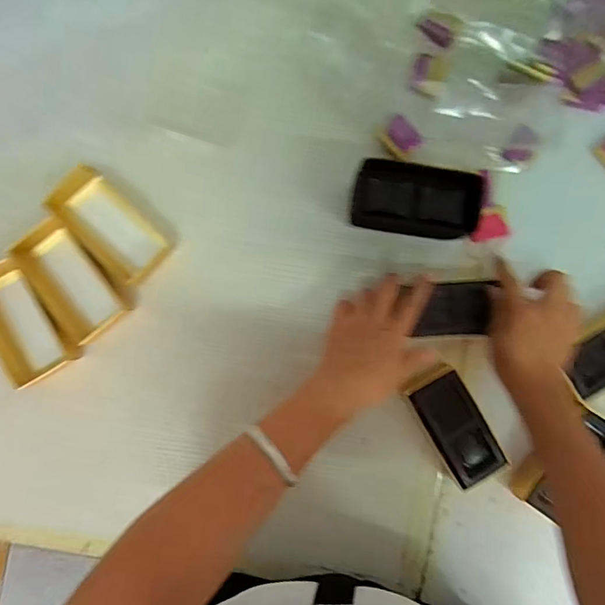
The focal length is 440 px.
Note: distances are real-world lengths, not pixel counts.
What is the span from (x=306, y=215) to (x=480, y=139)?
200mm

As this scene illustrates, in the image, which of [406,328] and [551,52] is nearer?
[406,328]

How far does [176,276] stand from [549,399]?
36.6 centimetres

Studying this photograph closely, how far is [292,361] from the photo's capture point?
0.45 meters

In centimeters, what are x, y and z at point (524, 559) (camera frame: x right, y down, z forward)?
(24.1, 27.9, 47.5)

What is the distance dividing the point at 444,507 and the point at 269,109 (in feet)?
1.47

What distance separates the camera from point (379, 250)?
459 mm

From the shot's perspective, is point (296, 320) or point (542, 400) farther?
point (296, 320)

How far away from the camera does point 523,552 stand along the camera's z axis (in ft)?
1.56

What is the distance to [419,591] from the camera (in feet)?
1.51

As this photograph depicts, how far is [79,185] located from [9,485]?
318mm

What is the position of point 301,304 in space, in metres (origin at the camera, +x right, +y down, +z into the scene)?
(-0.001, 0.002, 0.456)

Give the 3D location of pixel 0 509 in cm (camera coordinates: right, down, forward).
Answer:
(-31.0, 21.2, 45.0)

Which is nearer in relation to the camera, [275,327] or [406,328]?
[406,328]

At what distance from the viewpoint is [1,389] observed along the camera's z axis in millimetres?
464

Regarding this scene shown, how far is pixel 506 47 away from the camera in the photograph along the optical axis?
44.9 centimetres

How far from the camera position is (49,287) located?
42.1 centimetres

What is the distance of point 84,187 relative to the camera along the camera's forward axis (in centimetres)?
43.9

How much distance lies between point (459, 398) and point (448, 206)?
0.19 meters

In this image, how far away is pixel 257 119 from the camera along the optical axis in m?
0.44

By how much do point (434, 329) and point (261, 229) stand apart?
0.665 feet
